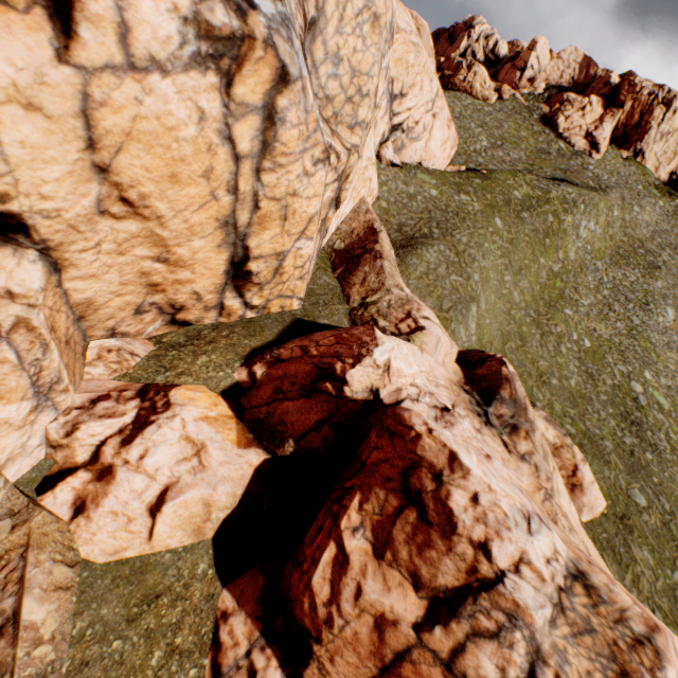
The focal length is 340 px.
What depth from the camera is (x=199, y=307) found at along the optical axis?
599 inches

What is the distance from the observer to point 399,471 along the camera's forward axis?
10.9 meters

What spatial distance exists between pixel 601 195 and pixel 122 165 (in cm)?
6373

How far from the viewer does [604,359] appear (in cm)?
3253

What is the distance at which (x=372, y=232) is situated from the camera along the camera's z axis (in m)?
24.1

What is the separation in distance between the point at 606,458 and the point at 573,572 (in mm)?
18176

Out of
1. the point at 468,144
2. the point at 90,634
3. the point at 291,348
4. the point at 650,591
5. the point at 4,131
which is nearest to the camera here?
the point at 4,131

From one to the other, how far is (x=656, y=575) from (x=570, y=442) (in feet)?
27.4

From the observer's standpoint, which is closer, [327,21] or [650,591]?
[327,21]

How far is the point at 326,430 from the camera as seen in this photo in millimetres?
13148

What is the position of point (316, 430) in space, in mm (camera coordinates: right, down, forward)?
(-878, 3531, 13062)

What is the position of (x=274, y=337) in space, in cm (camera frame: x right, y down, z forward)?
(-330, -8, 1744)

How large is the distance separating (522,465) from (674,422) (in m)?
25.5

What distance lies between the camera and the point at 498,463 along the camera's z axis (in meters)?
14.7

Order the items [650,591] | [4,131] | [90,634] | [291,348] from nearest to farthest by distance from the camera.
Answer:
[4,131] → [90,634] → [291,348] → [650,591]

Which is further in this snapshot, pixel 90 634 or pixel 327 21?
pixel 327 21

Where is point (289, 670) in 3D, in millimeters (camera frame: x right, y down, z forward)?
(-1397, 9392, 9617)

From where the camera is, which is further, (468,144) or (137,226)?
(468,144)

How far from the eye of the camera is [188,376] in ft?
46.8

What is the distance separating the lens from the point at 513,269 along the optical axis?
31.2 metres

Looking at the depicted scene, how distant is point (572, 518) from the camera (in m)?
16.7

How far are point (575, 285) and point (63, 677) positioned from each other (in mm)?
45465

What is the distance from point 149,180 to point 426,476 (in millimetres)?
11958
